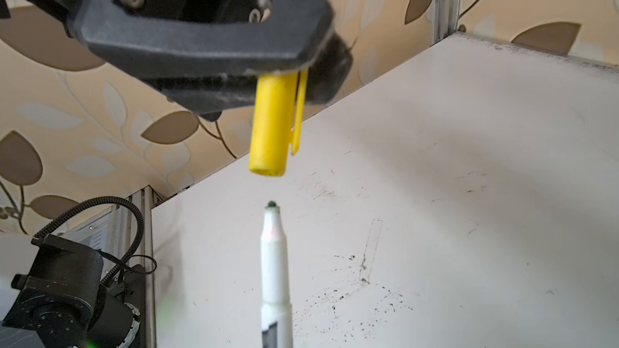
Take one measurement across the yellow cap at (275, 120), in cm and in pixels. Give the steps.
Physical size ~ 1.4 cm
Edge pixels: (253, 118), (300, 124)
Size in pixels = sqrt((300 - 253)**2 + (124 - 118)**2) = 47 px
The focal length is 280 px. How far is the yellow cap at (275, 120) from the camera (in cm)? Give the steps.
Distance = focal length * physical size / size in pixels = 280 * 1.4 / 47 = 8.3 cm
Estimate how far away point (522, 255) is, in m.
0.28
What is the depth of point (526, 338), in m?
0.24
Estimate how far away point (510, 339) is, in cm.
24.2
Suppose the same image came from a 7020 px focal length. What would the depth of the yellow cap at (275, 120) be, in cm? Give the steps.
Distance = focal length * physical size / size in pixels = 7020 * 1.4 / 47 = 209.1 cm
